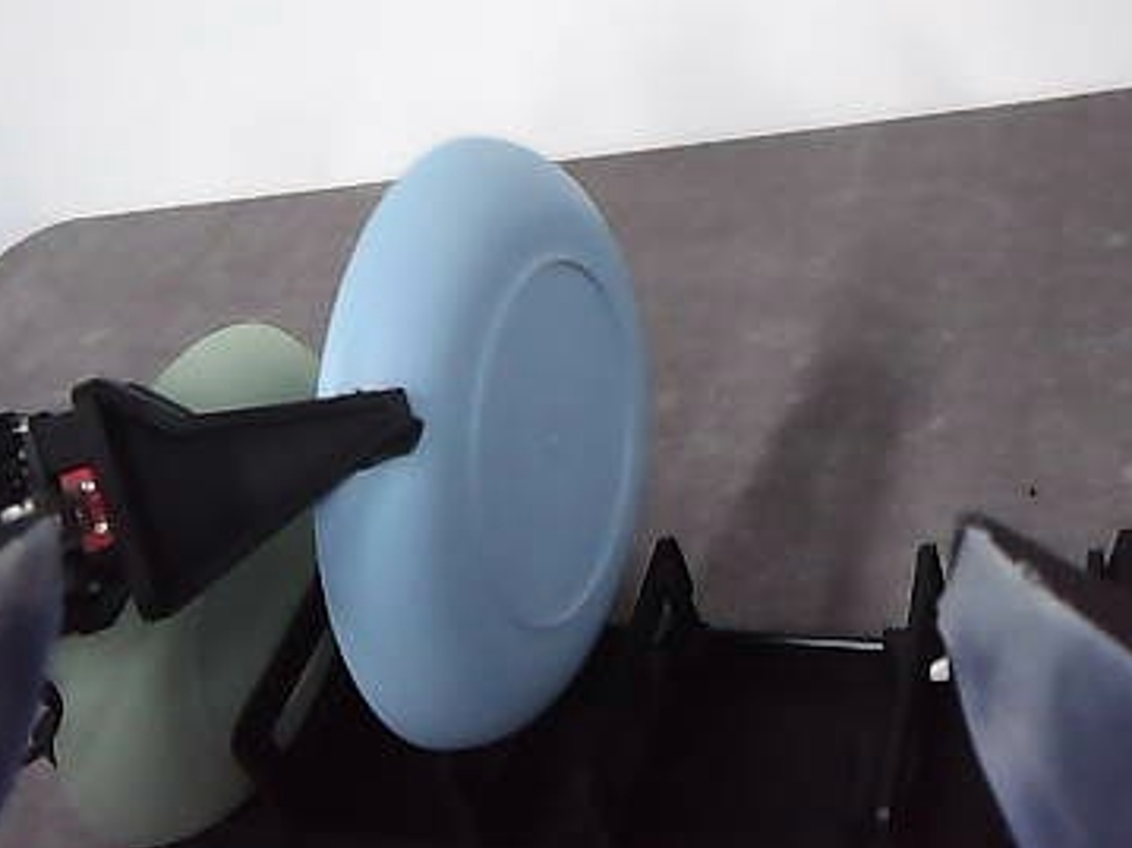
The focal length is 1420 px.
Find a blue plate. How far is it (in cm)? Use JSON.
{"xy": [471, 553], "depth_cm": 40.1}
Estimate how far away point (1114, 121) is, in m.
0.754
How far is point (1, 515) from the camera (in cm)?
36.9
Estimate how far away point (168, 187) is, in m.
1.080
